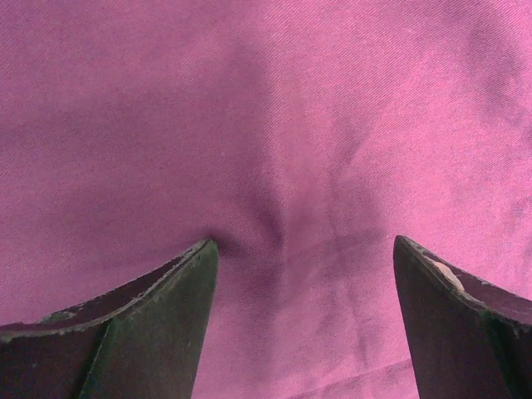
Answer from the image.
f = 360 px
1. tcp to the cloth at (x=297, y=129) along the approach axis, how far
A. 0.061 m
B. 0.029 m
B
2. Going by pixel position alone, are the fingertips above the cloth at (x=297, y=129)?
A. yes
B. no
B
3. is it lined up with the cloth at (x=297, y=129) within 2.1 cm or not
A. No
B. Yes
A
